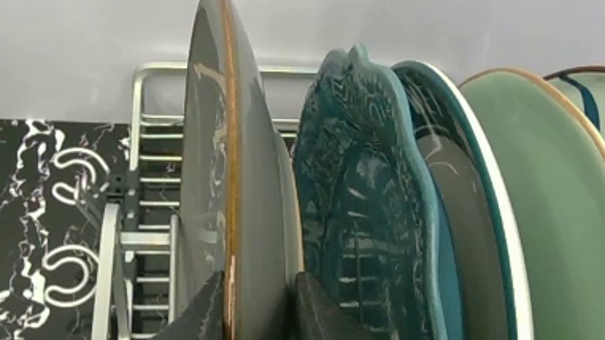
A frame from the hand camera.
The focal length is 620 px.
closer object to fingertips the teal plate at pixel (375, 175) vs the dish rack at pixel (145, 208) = The teal plate
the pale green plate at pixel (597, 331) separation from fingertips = 96mm
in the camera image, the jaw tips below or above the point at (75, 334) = Above
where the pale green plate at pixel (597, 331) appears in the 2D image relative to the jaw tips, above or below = Below
